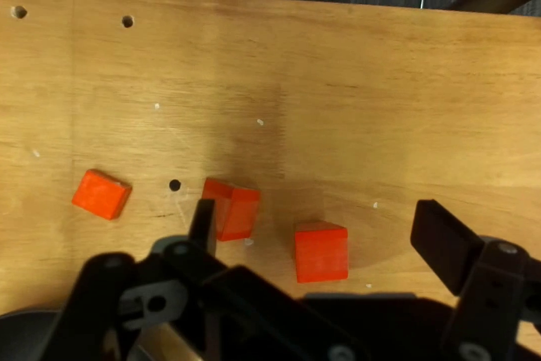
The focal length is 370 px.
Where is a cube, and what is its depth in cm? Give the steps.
Position in the image: (321, 236)
Edge pixels: (320, 221), (322, 280)
Size in pixels = √((322 − 320)² + (280 − 221)²) = 59 px
Physical size ≈ 4.5 cm
Distance = focal length × physical size ÷ size in pixels = 370 × 4.5 ÷ 59 = 28.2 cm
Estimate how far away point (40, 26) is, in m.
0.282
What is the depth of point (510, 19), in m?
0.307
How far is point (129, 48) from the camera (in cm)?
28.8
